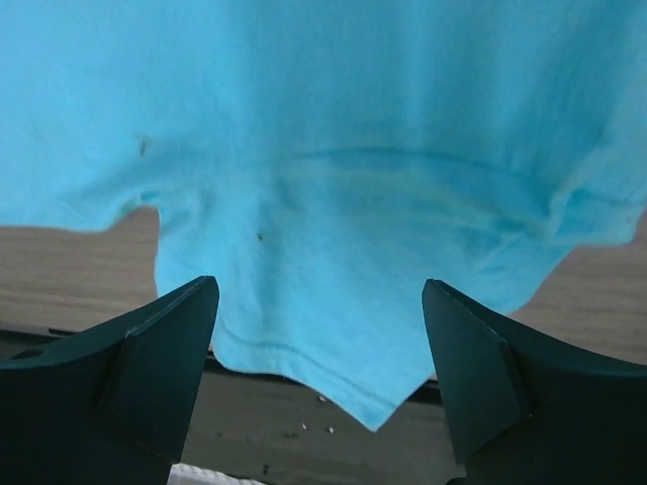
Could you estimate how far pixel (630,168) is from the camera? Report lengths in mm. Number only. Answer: 139
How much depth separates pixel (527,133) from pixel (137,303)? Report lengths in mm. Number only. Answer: 105
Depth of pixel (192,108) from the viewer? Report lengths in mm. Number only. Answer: 175
